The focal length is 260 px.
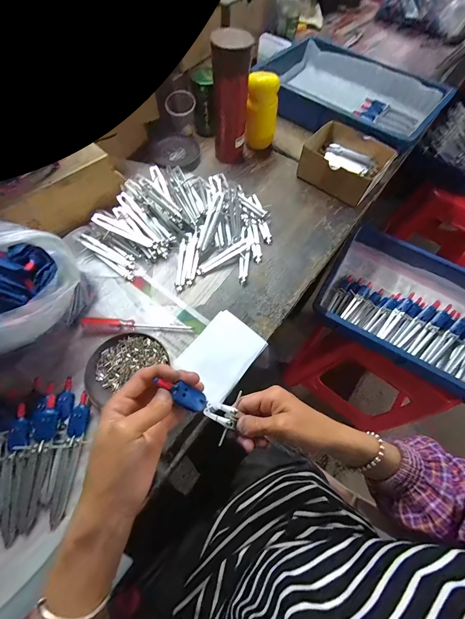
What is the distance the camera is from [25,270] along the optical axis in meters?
0.33

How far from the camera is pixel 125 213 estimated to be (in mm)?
485

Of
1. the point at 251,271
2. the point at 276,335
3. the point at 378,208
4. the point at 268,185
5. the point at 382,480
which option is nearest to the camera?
the point at 382,480

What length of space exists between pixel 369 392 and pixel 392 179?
2.573 ft

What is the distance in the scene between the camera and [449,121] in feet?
2.44

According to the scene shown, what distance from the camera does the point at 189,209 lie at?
0.49m

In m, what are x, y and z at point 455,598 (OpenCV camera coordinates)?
(0.158, 0.206, 0.185)

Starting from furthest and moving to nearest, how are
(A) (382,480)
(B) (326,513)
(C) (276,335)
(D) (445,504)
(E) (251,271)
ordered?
(C) (276,335), (E) (251,271), (B) (326,513), (A) (382,480), (D) (445,504)

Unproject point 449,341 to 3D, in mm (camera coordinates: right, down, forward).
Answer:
(455, 67, 546)

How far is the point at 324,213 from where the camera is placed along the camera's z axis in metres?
0.55

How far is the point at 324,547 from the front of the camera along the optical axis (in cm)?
27.3

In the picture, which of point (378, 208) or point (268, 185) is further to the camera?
point (378, 208)

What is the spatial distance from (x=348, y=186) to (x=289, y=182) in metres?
0.13

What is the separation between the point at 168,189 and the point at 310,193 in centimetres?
30.3

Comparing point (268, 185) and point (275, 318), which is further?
point (268, 185)

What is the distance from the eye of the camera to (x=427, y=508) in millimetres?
272

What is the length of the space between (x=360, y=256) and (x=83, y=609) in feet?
2.46

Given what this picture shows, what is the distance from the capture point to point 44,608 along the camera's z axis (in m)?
0.19

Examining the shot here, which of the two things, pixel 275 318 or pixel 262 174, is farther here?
pixel 262 174

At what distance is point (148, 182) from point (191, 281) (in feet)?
0.71

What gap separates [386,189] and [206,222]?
2.886 feet

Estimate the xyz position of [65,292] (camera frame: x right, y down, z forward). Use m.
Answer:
(-0.223, -0.023, 0.348)

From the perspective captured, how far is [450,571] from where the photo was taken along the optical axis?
20.2 cm
